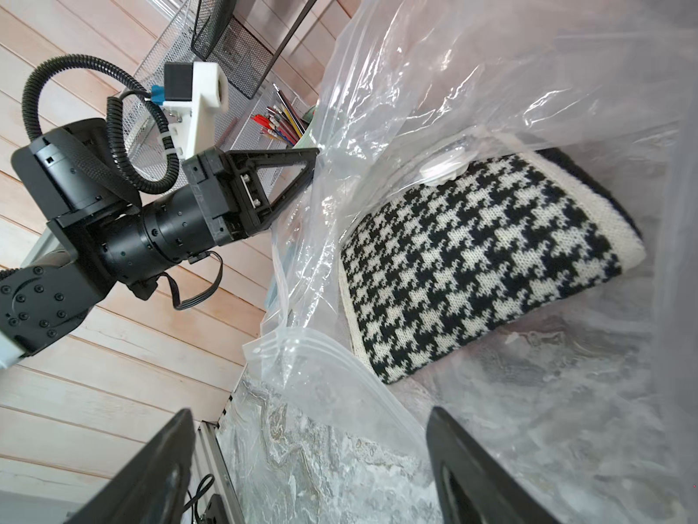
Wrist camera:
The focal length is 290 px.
Where do I need to move, side to side and up and down, to be pointing at the round white valve? Adjust 11.4 cm to the right and 3.9 cm up.
The houndstooth blanket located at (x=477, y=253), left of the hand or right of it? Easy: right.
If we only count the gripper's forward direction, how far is the houndstooth blanket from the fingertips? Around 13.8 cm forward.
How far away along the pointing direction is the round white valve from the gripper fingertips? Roughly 20.8 cm.
